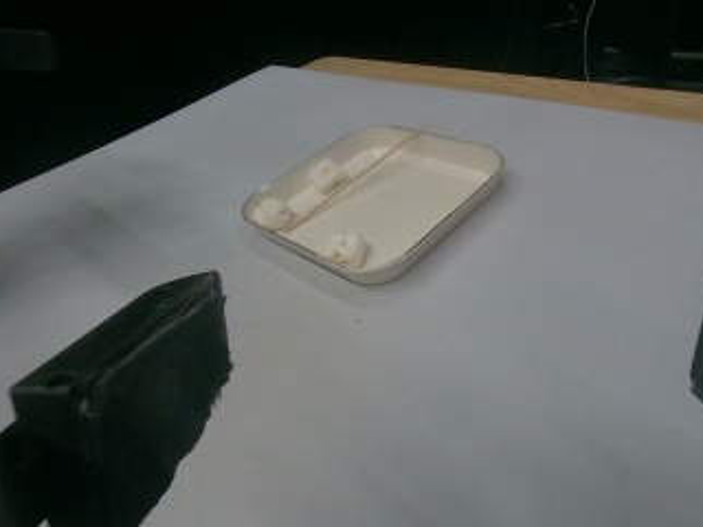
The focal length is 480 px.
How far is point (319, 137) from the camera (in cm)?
45.7
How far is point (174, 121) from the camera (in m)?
0.560
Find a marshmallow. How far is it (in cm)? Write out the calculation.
Pixel: (348, 247)
Endpoints: (326, 249), (365, 249)
Apparent span = 365 - 326 = 39 px
Actual span ≈ 2.4 cm
Distance = focal length × actual span / apparent span = 480 × 2.4 / 39 = 29.5 cm
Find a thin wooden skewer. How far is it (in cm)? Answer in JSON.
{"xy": [319, 209], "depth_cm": 35.4}
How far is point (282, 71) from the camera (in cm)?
63.8
